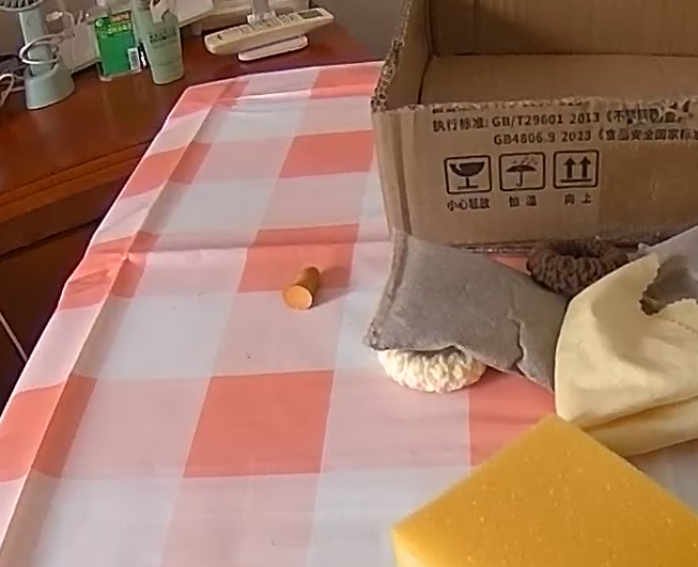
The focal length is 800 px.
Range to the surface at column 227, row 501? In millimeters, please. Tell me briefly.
280 mm from the camera.
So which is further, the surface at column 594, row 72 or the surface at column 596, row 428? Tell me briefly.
Probably the surface at column 594, row 72.
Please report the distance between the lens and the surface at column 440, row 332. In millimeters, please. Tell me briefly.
Maybe 298 mm.
